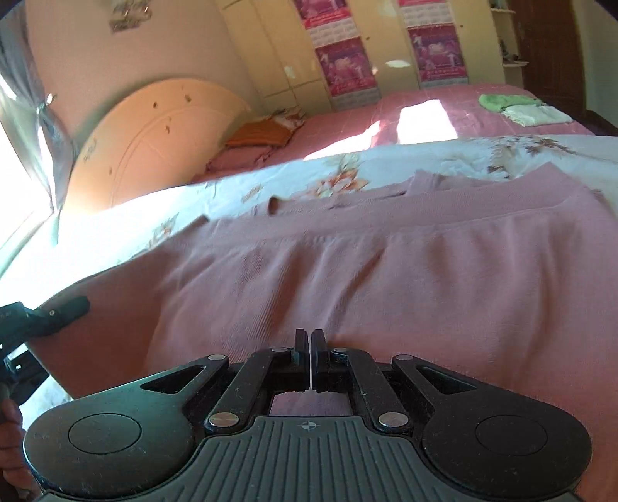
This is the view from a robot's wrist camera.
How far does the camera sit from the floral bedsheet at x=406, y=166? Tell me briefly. 293 millimetres or so.
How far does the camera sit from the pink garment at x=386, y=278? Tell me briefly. 195 millimetres or so.
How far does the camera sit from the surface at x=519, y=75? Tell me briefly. 1588 millimetres or so.
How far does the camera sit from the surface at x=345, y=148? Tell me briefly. 1139 millimetres or so.
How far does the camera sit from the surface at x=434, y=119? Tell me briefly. 994 millimetres or so.
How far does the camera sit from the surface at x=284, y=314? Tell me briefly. 204 millimetres or so.
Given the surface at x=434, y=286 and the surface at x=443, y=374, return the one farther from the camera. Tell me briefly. The surface at x=434, y=286 is deeper.
